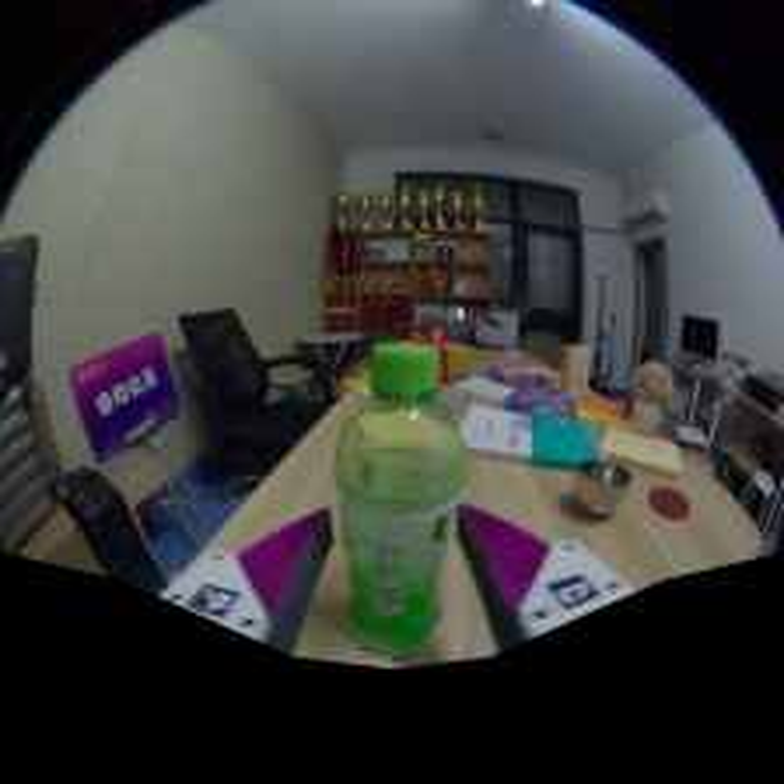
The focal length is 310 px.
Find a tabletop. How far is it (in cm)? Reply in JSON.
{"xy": [274, 484], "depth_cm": 37.5}
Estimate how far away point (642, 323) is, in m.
2.953
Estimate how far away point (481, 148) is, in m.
2.694
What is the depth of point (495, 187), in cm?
290.5
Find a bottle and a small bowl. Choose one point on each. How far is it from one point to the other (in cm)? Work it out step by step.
Bottle: pixel (400, 519), depth ≈ 11.6 cm
Small bowl: pixel (600, 488), depth ≈ 27.5 cm
Difference in the image plane ≈ 23.9 cm
Depth difference = 27.5 − 11.6 = 15.9 cm
Distance = √(difference in the image plane² + depth difference²) = √(23.9² + 15.9²) = 28.7 cm
